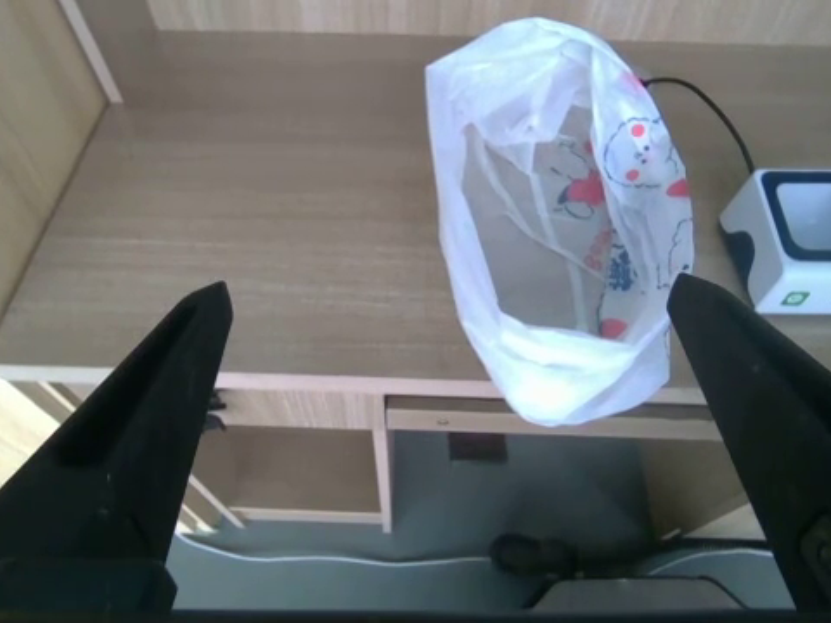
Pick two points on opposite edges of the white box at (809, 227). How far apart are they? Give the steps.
Physical size: about 12.1 cm
Endpoints: (809, 170), (809, 314)
Size in pixels = 314 - 170 = 144 px
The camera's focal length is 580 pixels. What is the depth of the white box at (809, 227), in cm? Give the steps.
Distance = focal length * physical size / size in pixels = 580 * 12.1 / 144 = 48.7 cm
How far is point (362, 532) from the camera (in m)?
1.06
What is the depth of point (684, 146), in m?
0.60
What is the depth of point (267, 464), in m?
1.01
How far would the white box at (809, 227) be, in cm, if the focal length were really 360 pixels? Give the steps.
Distance = focal length * physical size / size in pixels = 360 * 12.1 / 144 = 30.2 cm
